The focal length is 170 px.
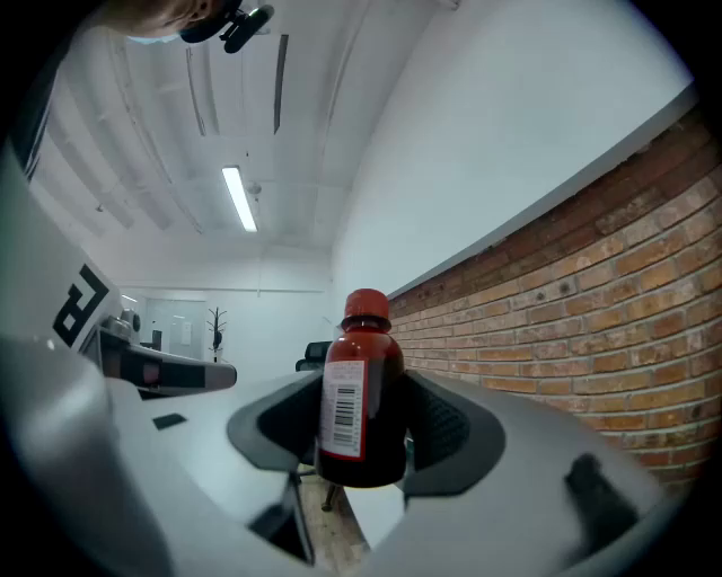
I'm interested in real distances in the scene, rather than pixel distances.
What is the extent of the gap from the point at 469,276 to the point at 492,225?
0.288 meters

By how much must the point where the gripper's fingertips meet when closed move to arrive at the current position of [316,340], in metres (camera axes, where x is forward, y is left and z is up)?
(2.959, 0.884, -0.934)

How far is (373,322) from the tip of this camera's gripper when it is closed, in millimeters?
34

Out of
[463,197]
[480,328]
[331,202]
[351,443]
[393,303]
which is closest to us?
[351,443]

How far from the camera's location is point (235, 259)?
294.8 cm

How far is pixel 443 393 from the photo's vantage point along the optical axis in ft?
0.231

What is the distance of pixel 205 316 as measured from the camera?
8.019ft

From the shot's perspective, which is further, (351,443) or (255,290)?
(255,290)

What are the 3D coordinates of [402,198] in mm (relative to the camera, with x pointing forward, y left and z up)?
(962, -233, 549)

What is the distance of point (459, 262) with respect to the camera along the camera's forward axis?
688mm

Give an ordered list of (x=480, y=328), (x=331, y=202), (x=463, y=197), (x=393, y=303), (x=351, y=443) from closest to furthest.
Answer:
1. (x=351, y=443)
2. (x=463, y=197)
3. (x=480, y=328)
4. (x=393, y=303)
5. (x=331, y=202)

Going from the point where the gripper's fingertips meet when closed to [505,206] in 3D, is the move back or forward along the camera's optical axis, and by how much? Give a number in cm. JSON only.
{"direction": "forward", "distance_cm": 29.1}

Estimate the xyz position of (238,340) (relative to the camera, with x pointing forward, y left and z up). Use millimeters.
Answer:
(2561, 2220, -932)

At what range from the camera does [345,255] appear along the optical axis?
2386mm

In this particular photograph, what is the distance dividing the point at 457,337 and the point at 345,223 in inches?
87.39

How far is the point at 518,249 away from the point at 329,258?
349.2cm

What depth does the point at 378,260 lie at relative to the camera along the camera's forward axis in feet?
4.292

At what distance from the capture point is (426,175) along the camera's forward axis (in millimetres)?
734

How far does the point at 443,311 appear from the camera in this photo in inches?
33.08

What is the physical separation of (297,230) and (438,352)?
10.205 feet

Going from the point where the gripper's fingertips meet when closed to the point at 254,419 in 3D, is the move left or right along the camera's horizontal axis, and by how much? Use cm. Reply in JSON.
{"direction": "left", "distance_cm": 3.5}

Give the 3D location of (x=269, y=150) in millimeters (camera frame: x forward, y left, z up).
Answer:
(1526, 1114, 1623)

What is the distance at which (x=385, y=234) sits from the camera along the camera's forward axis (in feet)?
3.913

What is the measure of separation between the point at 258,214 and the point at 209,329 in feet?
7.263

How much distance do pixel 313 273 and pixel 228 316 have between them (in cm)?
183.2

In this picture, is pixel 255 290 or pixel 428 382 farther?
pixel 255 290

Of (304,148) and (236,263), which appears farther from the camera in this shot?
(236,263)
